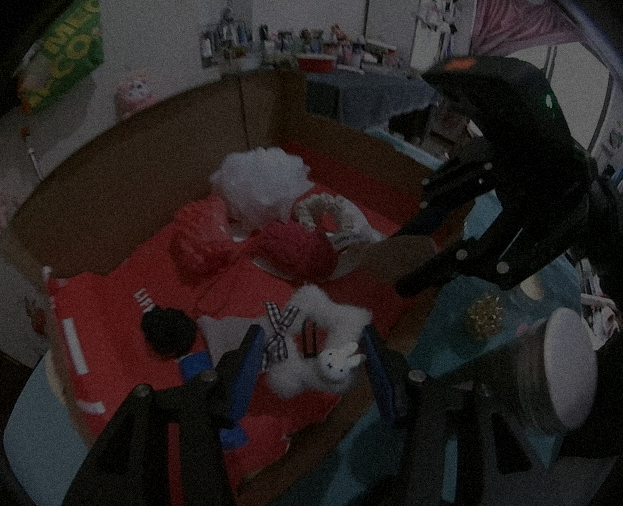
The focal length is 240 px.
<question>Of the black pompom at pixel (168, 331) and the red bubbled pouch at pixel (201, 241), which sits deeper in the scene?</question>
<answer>red bubbled pouch</answer>
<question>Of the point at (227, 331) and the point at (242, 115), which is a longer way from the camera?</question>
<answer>point at (242, 115)</answer>
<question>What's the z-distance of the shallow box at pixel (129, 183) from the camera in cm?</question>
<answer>16.9</answer>
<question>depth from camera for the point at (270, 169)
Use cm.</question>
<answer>20.4</answer>
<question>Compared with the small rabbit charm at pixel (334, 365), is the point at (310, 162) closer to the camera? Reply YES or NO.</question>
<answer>NO</answer>
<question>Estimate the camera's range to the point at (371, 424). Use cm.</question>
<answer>14.2</answer>
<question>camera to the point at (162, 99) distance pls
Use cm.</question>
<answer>14.4</answer>
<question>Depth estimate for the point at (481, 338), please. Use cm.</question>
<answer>17.7</answer>
